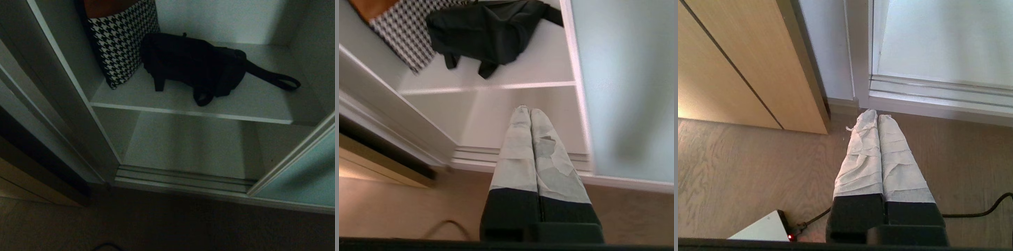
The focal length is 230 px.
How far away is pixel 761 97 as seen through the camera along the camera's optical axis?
586 millimetres

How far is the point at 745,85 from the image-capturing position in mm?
544

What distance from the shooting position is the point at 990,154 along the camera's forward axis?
2.310 ft

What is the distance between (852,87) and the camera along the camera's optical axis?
68.9cm

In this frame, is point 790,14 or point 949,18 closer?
point 790,14

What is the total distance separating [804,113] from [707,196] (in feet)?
1.321

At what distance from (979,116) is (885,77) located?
1.099 ft

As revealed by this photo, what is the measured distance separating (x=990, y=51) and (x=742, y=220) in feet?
3.235

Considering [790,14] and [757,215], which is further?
[757,215]

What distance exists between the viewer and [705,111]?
2.338 ft

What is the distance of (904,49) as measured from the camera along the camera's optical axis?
81.8cm

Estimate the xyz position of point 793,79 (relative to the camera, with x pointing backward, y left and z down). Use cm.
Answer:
(-49.2, 11.0, -10.0)

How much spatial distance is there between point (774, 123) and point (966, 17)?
81.7 centimetres

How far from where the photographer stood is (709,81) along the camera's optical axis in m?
0.548

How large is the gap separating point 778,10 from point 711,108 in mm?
469

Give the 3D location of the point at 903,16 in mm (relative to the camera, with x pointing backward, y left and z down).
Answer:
(-889, -229, -429)

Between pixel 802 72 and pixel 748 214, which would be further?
pixel 748 214

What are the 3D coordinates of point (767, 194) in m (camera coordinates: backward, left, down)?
(-0.694, 0.234, 0.207)

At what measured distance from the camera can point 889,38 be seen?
2.772 ft

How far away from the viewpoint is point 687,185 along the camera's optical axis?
0.721 m

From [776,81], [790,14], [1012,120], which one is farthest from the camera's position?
[1012,120]

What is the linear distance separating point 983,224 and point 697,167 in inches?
34.61

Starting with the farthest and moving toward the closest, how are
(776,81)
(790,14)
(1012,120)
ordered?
(1012,120) → (776,81) → (790,14)
